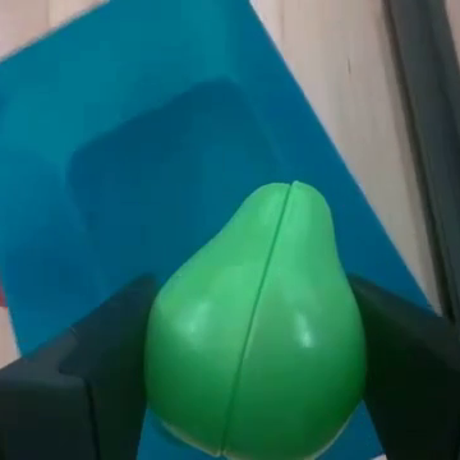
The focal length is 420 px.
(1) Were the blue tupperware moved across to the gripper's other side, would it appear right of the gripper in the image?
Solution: yes
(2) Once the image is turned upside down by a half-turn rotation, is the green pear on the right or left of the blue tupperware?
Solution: left
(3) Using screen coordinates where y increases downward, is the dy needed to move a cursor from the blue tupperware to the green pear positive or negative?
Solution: positive
